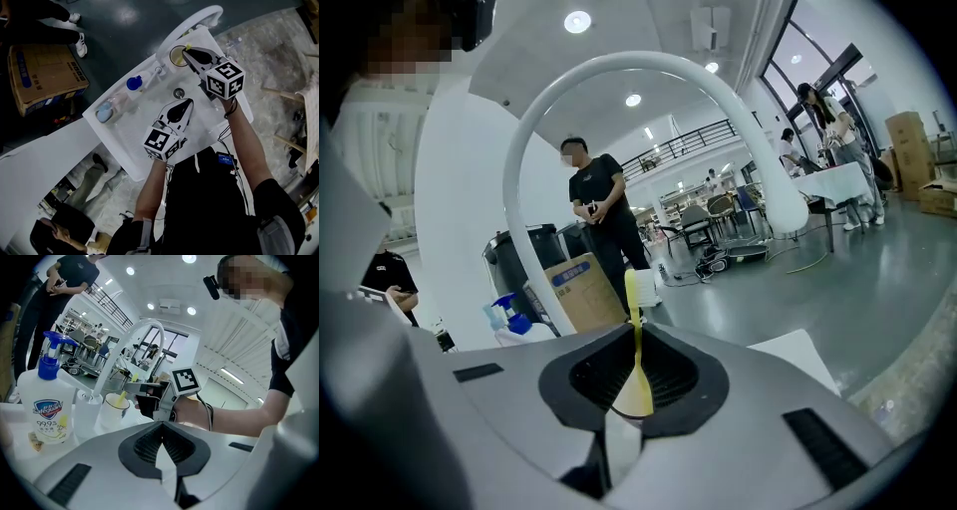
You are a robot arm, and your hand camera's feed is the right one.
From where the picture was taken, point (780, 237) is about 1.52m away.
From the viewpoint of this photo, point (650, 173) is 5.67m away.
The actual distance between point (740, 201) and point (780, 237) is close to 0.85m.
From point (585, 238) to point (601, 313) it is 0.88m.
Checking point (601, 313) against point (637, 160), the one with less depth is point (601, 313).
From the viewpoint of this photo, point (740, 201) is 2.08m away.
